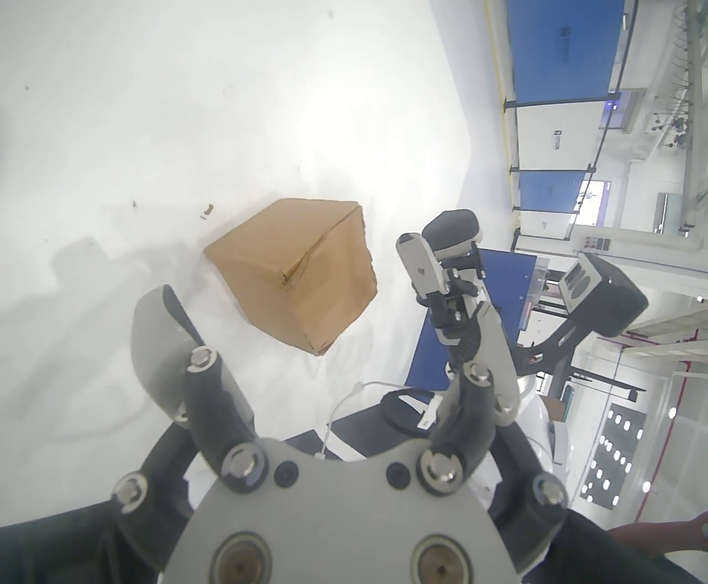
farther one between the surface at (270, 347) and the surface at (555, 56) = the surface at (555, 56)
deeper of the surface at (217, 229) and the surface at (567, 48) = the surface at (567, 48)
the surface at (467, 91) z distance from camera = 87.2 in
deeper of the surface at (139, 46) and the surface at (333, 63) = the surface at (333, 63)
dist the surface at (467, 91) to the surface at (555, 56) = 47.5 in
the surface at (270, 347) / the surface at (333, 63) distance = 10.7 in
